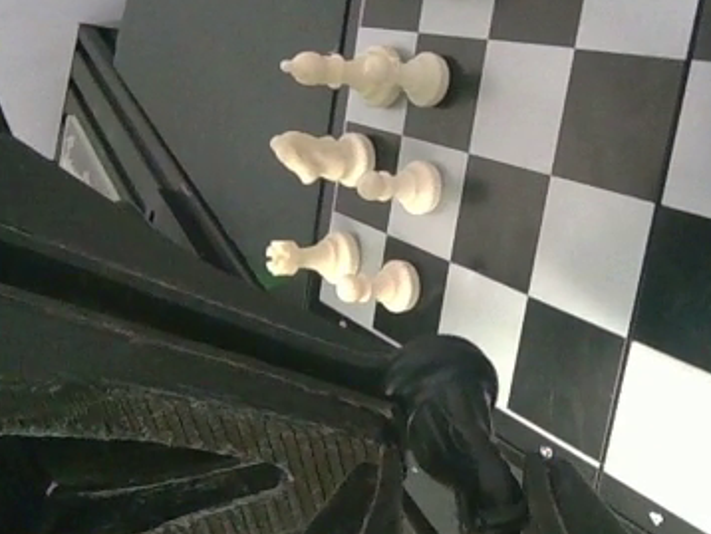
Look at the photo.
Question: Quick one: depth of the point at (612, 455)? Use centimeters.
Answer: 17.7

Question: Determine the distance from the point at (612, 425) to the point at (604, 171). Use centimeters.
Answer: 5.9

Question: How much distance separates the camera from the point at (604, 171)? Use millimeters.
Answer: 176

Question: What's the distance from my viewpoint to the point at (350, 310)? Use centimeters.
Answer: 26.5

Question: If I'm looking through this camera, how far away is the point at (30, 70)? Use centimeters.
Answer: 58.1

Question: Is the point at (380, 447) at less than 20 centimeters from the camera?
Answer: yes

